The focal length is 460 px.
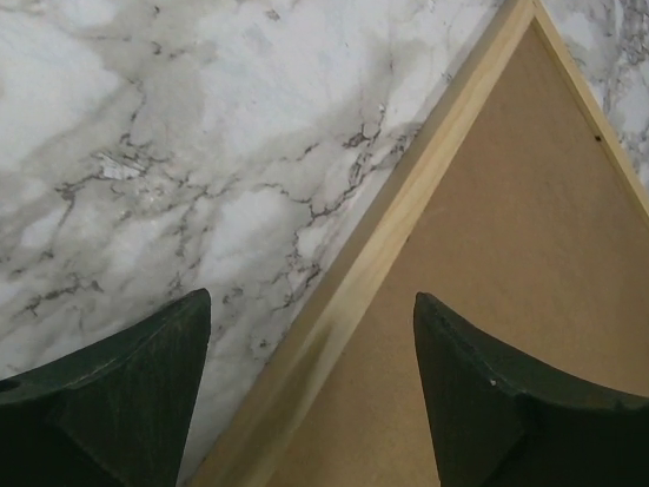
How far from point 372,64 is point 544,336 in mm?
173

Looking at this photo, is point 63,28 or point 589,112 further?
point 589,112

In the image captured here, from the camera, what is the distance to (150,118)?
153 mm

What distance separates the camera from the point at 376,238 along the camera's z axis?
187 mm

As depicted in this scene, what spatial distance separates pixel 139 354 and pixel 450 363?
6.8 cm

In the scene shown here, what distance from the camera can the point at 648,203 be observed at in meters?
0.348

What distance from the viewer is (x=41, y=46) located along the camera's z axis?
13.7 centimetres

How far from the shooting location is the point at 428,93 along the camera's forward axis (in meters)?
0.237

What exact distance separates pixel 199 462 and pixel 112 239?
0.077 metres

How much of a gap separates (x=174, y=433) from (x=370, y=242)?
101 millimetres

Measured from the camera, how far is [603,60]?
14.62 inches

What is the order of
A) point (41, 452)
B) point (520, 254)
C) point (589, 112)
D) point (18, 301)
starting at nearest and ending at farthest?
1. point (41, 452)
2. point (18, 301)
3. point (520, 254)
4. point (589, 112)

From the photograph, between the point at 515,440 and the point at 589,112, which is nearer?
the point at 515,440

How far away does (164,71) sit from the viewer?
0.518 feet

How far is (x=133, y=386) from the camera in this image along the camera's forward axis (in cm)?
9.3

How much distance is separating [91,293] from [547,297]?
0.762 ft

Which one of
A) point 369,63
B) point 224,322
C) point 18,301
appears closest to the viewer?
point 18,301

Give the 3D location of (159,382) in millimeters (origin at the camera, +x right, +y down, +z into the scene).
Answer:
(-39, 33, 108)

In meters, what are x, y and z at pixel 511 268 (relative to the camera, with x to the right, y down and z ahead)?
(0.100, 0.013, 0.244)

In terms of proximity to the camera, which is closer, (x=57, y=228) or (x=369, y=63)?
(x=57, y=228)

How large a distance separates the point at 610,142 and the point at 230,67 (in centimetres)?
28.2

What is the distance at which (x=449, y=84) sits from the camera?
24.8cm

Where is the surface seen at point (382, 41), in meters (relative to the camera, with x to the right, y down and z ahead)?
(0.028, -0.097, 0.222)
